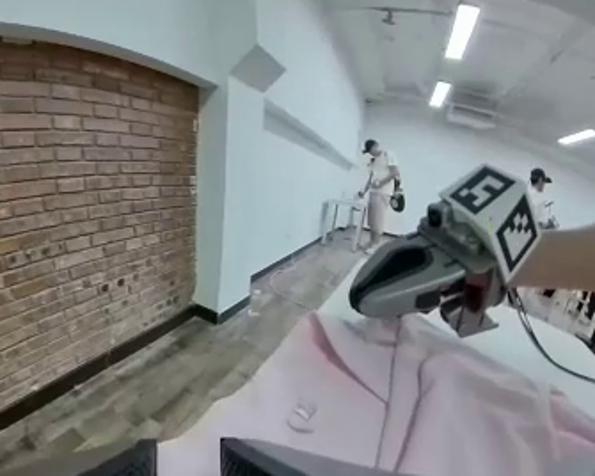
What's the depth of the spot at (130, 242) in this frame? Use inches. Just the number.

43.3

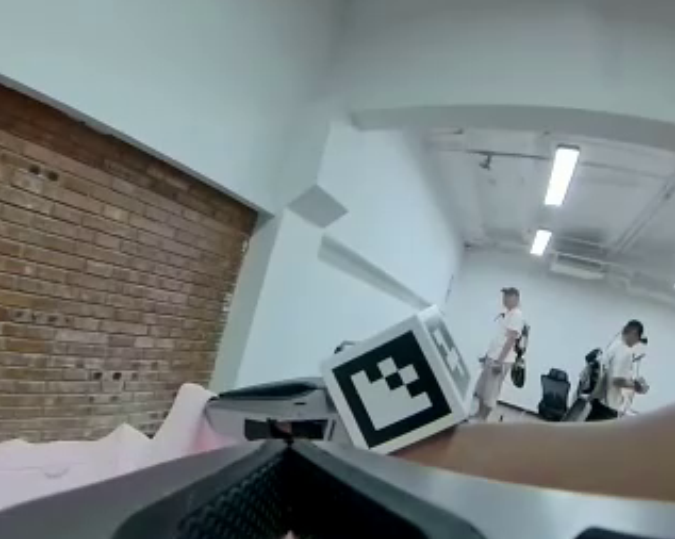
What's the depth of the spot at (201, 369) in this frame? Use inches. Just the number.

64.5

